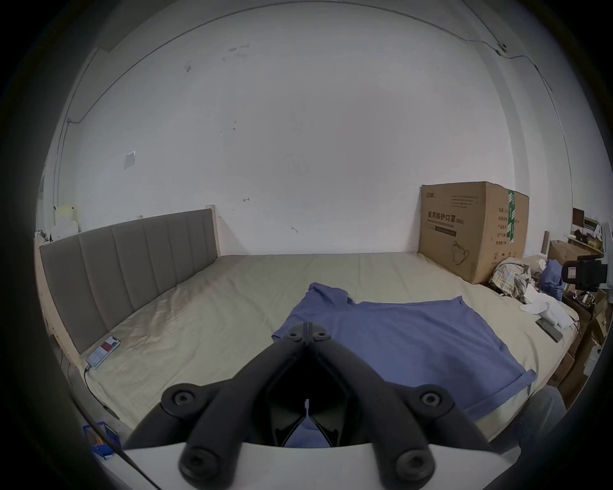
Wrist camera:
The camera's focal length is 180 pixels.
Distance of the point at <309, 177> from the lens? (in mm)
About 1140 mm
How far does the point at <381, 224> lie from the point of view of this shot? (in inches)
About 46.9 in
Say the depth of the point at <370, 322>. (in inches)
About 19.2 in
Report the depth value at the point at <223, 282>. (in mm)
About 796 mm
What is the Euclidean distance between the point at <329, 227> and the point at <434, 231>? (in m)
About 0.713 m
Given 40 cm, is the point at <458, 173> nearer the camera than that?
No
